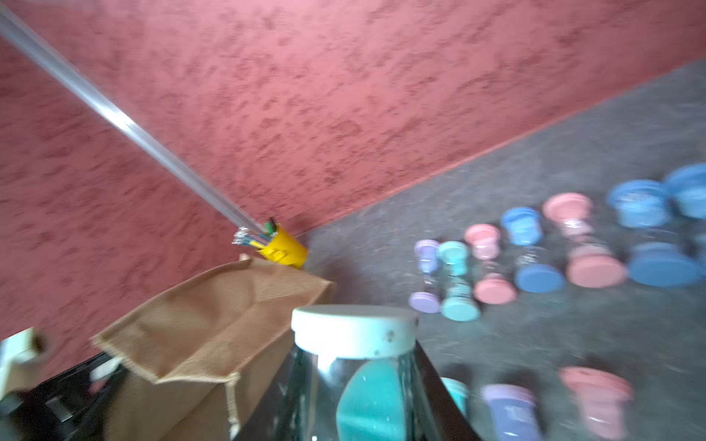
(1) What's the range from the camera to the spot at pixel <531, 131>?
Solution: 0.469 metres
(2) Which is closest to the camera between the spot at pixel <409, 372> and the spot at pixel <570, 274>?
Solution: the spot at pixel <409, 372>
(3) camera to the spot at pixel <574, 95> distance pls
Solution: 0.431 metres
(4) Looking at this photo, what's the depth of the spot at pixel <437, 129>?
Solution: 0.532 metres
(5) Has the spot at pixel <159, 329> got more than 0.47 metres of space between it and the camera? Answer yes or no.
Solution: no
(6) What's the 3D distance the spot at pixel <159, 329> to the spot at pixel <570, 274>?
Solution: 0.458 metres
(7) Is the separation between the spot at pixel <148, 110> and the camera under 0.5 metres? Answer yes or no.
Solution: no
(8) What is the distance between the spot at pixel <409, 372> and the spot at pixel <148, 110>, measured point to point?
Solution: 0.931 metres
